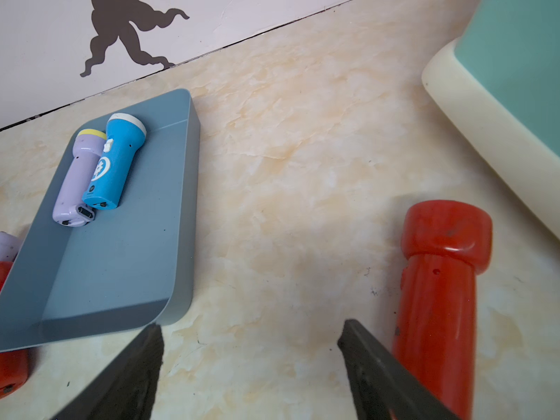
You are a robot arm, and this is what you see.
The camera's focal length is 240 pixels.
Question: Should the camera swing left or right to bring the toaster at (524, 72) toward the centre of the view?
Answer: right

Question: If one arm comes in from the left edge of the photo and another from the right, which arm is nearer to the toaster at (524, 72), left or right?
Answer: right

